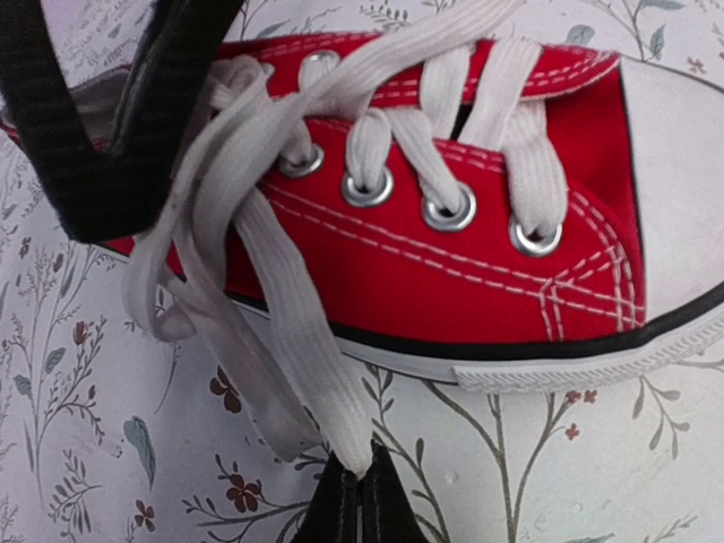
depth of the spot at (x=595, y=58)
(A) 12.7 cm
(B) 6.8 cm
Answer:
B
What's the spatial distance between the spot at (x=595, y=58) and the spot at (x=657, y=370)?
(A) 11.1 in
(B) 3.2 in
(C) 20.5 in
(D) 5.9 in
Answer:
B
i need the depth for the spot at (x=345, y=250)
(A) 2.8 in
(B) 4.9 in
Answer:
A
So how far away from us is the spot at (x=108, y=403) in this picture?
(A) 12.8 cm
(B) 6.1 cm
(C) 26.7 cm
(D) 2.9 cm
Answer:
A
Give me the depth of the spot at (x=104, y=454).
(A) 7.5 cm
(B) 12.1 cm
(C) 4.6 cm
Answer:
B
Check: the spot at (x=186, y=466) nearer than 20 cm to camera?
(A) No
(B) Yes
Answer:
B
